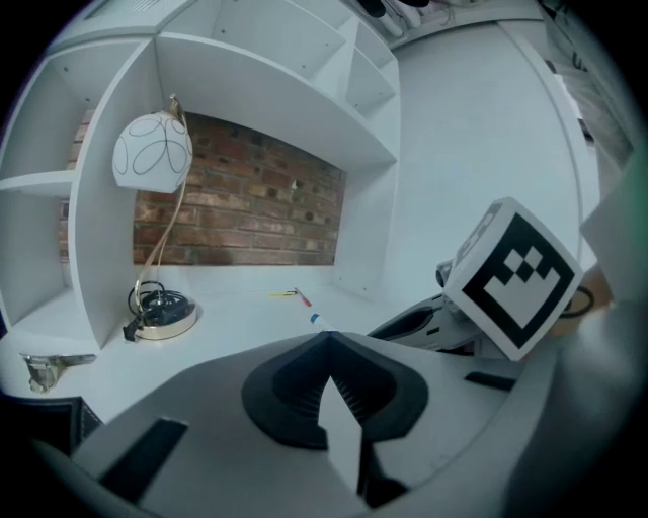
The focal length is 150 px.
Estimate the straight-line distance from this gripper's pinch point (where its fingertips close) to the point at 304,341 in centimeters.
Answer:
3.1

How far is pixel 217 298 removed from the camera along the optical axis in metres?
0.35

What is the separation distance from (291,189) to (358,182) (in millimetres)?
271

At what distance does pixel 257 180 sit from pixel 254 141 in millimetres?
142

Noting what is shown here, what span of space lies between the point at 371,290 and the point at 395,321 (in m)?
0.40

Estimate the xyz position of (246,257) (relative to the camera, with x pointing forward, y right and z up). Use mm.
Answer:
(493, -276, -7)

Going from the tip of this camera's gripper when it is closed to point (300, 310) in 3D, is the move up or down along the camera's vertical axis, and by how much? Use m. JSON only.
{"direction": "down", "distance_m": 0.092}

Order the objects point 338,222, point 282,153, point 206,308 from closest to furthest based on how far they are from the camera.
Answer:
point 206,308 → point 282,153 → point 338,222

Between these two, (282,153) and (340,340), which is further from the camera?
(282,153)

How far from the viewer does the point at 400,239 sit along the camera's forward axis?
18.62 inches

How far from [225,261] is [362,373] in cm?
52.0

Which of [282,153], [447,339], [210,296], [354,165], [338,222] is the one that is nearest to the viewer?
[447,339]

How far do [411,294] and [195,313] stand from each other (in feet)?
1.89

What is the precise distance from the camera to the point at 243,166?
423 millimetres

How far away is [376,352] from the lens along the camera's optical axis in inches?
2.83

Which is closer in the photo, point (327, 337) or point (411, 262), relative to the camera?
point (327, 337)

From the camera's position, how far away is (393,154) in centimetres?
42.6

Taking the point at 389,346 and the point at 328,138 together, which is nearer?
the point at 389,346

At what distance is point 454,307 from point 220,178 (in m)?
0.59

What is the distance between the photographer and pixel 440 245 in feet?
1.28

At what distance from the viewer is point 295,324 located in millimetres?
321

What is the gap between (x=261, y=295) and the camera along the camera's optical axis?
0.43m

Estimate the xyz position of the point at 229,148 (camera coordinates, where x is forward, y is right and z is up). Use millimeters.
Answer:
(379, -309, 342)

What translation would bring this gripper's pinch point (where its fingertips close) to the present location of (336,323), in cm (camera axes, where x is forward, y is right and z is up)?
(24.1, 1.7, -11.1)

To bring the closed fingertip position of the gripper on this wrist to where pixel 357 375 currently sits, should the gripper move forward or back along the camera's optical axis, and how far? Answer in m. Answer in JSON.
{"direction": "back", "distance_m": 0.038}

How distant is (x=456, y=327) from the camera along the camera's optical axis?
76 mm

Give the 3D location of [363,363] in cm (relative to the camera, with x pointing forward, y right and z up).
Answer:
(6.9, 2.0, -5.6)
